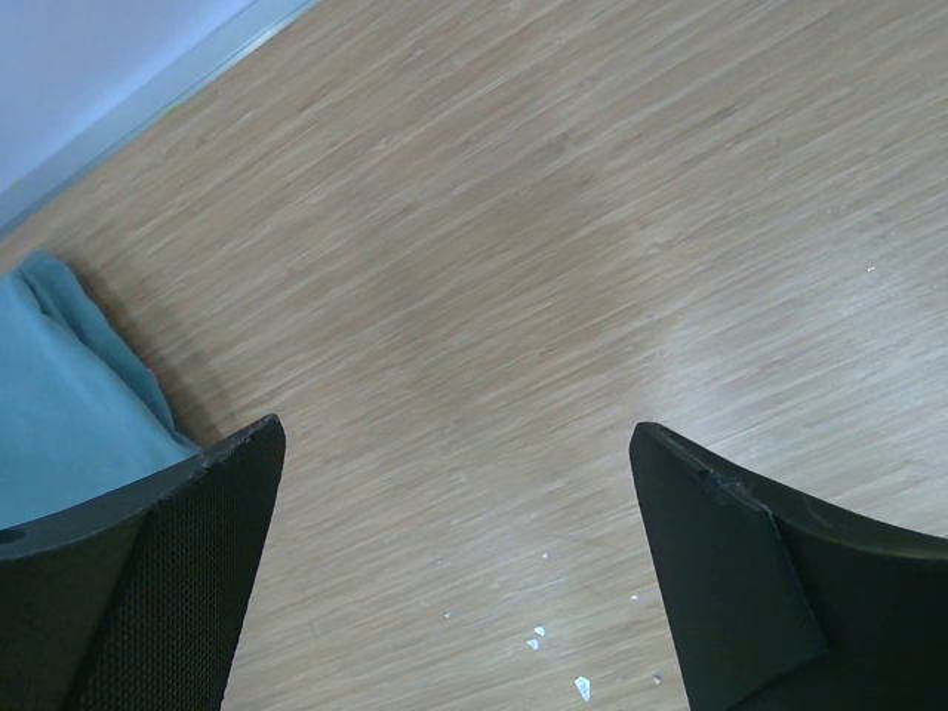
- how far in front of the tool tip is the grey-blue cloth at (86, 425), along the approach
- 0.123 metres
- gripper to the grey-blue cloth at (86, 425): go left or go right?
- left
